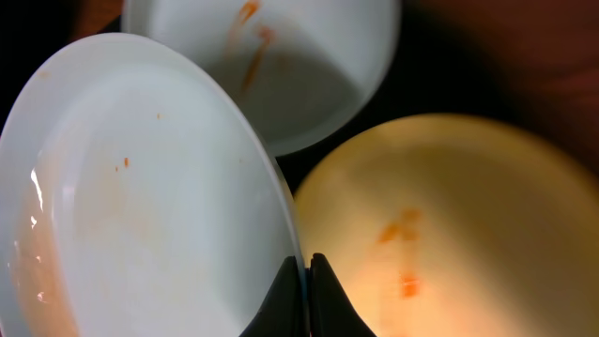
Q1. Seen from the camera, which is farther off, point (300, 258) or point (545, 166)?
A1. Point (545, 166) lies farther out.

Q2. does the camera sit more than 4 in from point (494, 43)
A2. Yep.

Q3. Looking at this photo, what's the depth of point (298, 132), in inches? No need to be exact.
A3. I'd say 8 in.

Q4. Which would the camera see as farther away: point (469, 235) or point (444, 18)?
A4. It's point (444, 18).

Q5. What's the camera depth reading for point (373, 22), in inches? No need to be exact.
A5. Its depth is about 8 in.

